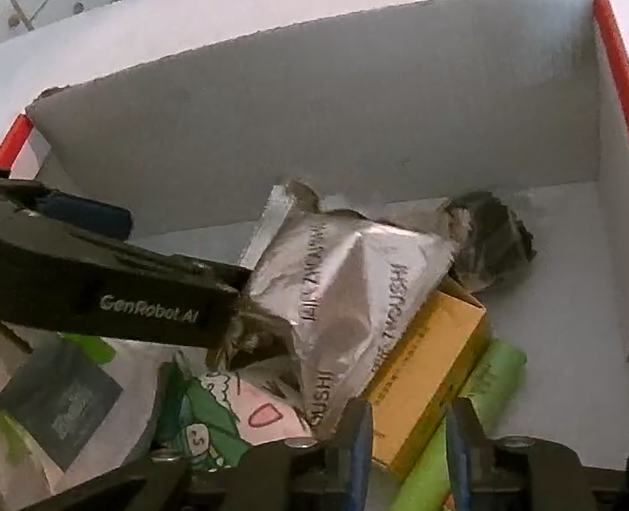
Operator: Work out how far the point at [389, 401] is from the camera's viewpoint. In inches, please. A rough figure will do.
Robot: Approximately 8 in.
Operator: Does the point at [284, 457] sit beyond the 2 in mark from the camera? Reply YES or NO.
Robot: YES.
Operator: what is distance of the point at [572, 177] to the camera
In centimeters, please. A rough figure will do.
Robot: Approximately 27 cm.
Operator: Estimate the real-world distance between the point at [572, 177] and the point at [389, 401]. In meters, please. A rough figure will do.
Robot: Approximately 0.15 m.
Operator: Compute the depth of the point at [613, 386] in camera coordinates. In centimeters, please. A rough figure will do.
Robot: Approximately 22 cm.
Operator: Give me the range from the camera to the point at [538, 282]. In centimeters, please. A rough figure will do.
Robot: Approximately 26 cm.
